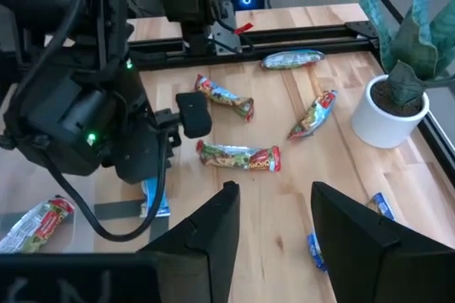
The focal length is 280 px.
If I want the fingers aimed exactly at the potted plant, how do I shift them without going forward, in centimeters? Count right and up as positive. 16.7, 5.5
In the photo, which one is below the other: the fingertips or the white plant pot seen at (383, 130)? the fingertips
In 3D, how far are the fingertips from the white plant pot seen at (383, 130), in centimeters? 35.9
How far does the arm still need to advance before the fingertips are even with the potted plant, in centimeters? 21.6
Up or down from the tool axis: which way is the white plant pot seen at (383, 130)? down
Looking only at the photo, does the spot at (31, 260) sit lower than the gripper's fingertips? yes
